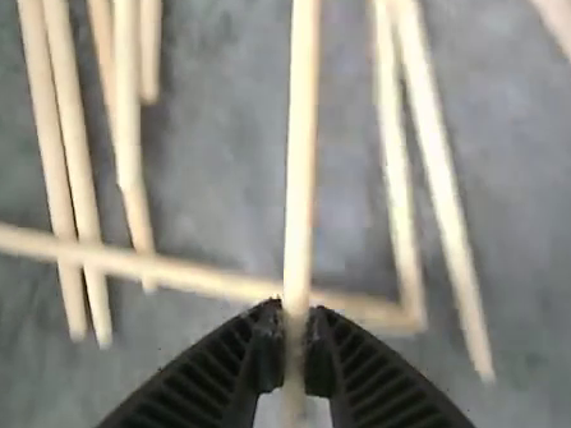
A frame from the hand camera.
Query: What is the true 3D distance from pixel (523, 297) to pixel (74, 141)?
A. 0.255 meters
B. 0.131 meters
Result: B.
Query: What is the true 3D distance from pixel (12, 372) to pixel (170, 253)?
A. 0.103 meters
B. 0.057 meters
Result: B.
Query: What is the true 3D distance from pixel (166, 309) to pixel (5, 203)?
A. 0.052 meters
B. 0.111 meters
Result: A.
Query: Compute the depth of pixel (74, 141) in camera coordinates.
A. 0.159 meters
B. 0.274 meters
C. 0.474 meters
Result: A.
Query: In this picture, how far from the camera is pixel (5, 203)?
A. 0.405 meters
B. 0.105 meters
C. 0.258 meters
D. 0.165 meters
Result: D.
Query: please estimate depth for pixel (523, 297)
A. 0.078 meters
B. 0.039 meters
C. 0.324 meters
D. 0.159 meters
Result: D.
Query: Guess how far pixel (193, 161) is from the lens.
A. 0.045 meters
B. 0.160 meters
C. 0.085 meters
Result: B.
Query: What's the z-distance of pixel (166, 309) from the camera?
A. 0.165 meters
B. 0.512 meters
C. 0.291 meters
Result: A.
